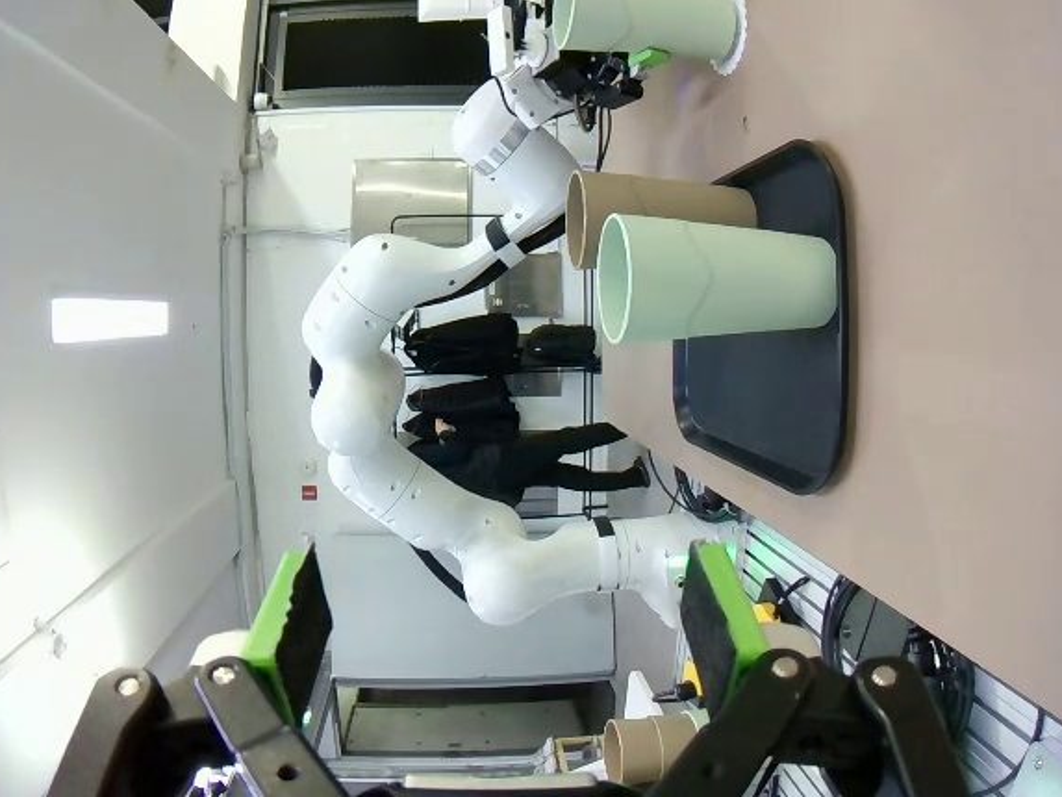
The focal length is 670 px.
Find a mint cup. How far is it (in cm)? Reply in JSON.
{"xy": [679, 278], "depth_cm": 39.8}
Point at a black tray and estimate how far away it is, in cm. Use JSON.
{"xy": [757, 397], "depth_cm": 55.4}
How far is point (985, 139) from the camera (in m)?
0.262
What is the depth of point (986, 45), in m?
0.244
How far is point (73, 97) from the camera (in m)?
2.287
